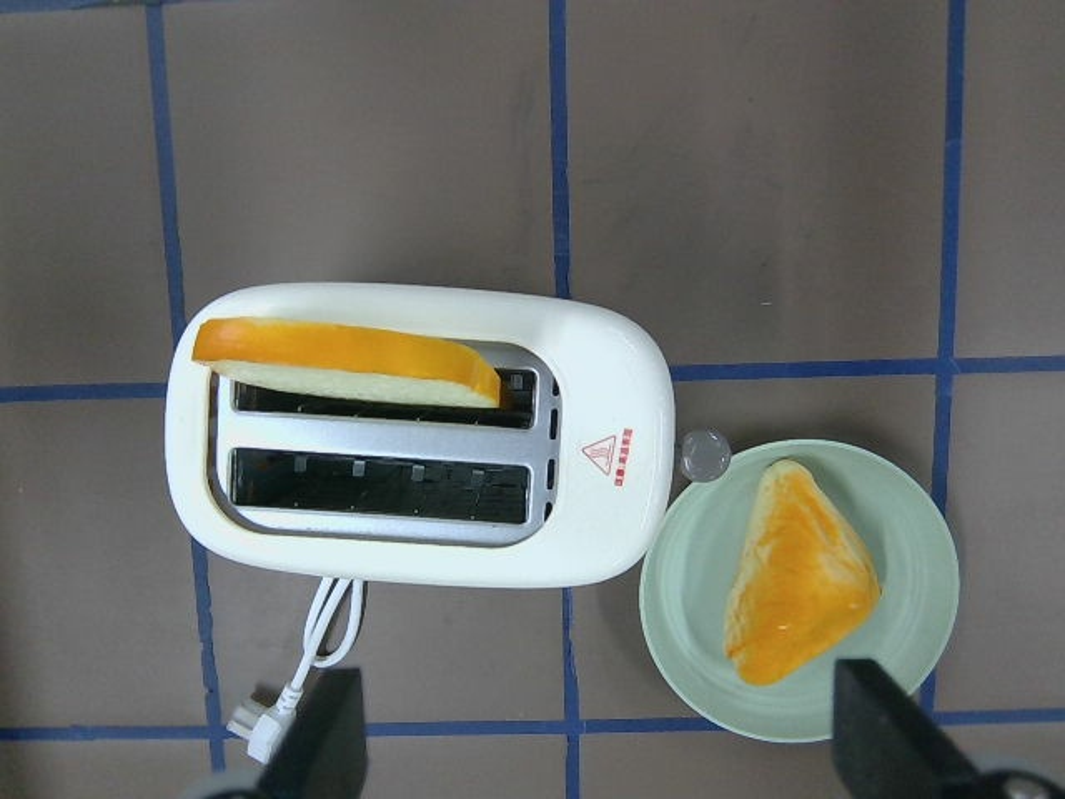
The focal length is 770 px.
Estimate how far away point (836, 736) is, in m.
0.14
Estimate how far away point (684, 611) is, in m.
0.51
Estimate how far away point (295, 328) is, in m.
0.25
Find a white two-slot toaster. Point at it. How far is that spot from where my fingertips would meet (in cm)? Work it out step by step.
Where the fingertips would meet: pixel (592, 678), depth ≈ 16.0 cm
White two-slot toaster: pixel (541, 491), depth ≈ 33.6 cm
Ahead = object depth − fingertip depth = 33.6 − 16.0 = 17.6 cm
Right of the fingertips ≈ -0.9 cm
Down from the fingertips ≈ -1.8 cm
Straight-line distance = √(ahead² + right² + down²) = √(17.6² + (-0.9)² + (-1.8)²) = 17.7 cm
